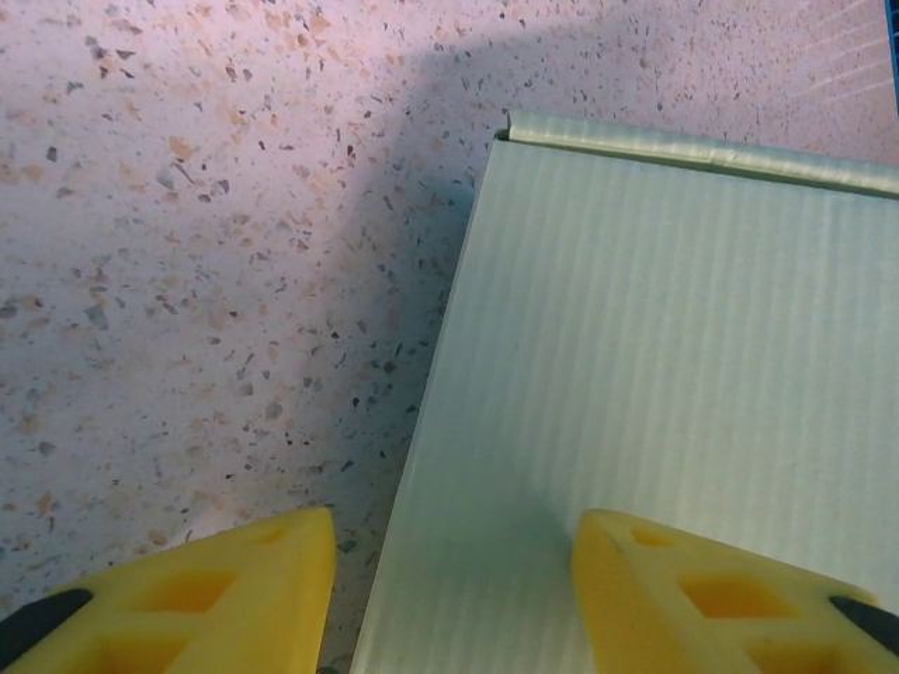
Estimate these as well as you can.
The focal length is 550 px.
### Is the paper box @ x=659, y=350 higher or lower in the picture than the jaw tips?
higher

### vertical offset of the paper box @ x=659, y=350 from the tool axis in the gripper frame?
up: 2.3 cm

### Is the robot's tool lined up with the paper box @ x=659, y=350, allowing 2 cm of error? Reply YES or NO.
NO

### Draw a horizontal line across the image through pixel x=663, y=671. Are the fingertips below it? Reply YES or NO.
NO

